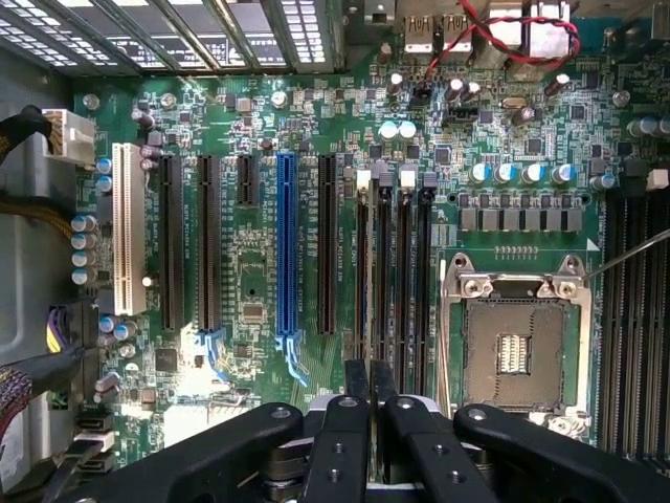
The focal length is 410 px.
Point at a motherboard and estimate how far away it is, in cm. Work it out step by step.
Position in the image: (315, 222)
Opposite edges: (79, 268), (603, 242)
Size in pixels = √((603 - 79)² + (268 - 242)²) = 525 px
Real size ≈ 26.8 cm
Distance from the camera = focal length × real size / size in pixels = 410 × 26.8 / 525 = 20.9 cm
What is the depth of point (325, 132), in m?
0.208
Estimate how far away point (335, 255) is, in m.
0.206
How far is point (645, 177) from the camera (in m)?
0.197
